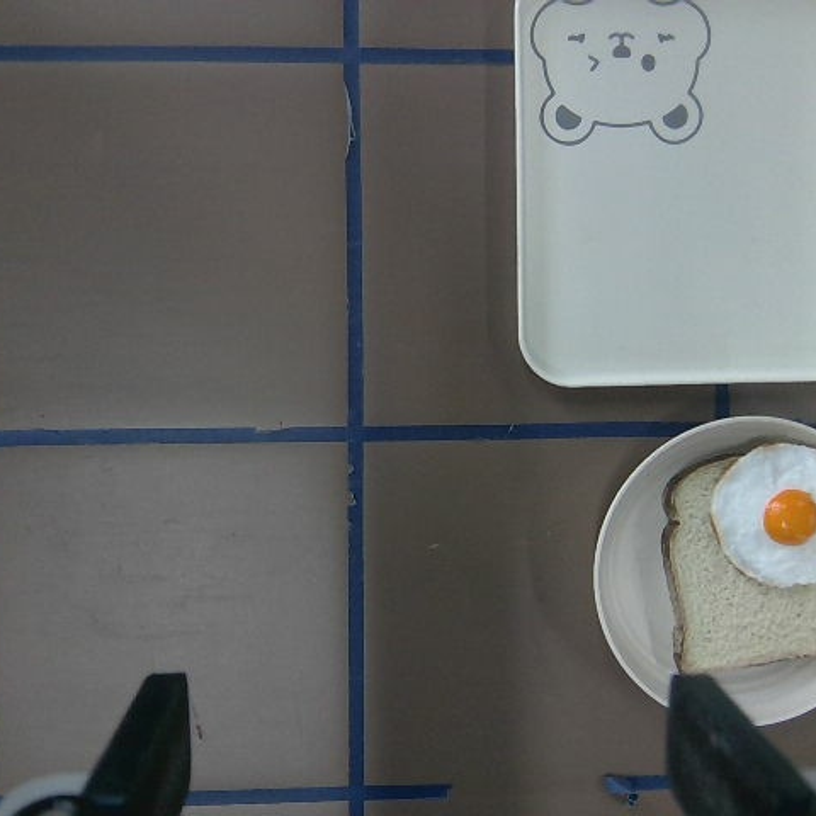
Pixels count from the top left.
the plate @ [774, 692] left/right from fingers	right: 252 mm
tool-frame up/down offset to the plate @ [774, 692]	down: 163 mm
